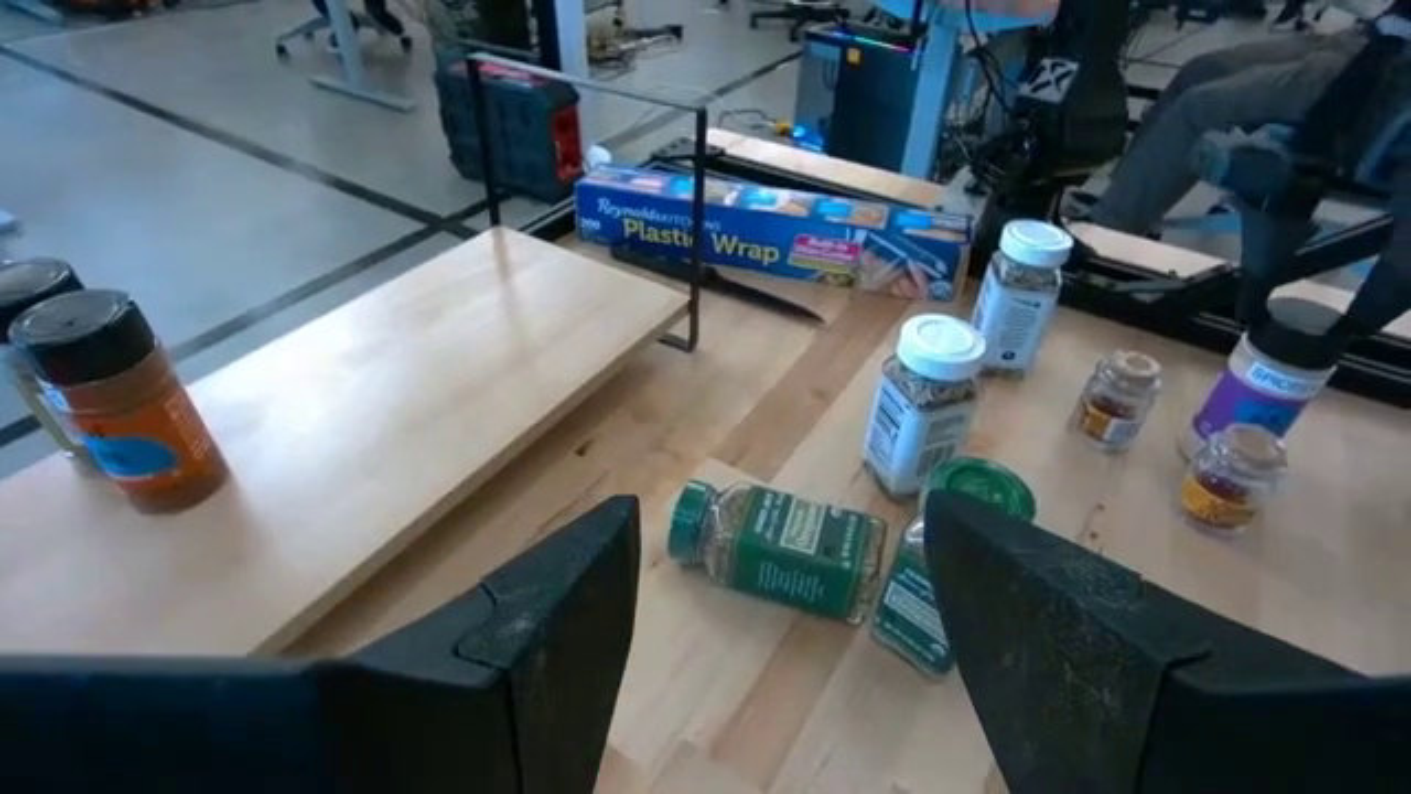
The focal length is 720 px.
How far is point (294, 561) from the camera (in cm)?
33.4
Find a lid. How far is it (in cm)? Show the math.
Location: (938, 342)
Edge pixels: (900, 339), (982, 356)
Span in pixels = sqrt((982 - 900)^2 + (356 - 339)^2) = 84 px
Actual span: about 4.3 cm
Depth = focal length * actual span / span in pixels = 720 * 4.3 / 84 = 36.9 cm
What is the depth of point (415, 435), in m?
0.403
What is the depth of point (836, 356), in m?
0.548
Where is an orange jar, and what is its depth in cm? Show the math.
Location: (84, 340)
Edge pixels: (55, 296), (193, 503)
Span in pixels = sqrt((193 - 55)^2 + (503 - 296)^2) = 249 px
Actual span: about 11.1 cm
Depth = focal length * actual span / span in pixels = 720 * 11.1 / 249 = 32.1 cm
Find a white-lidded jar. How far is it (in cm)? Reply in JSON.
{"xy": [929, 387], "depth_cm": 38.2}
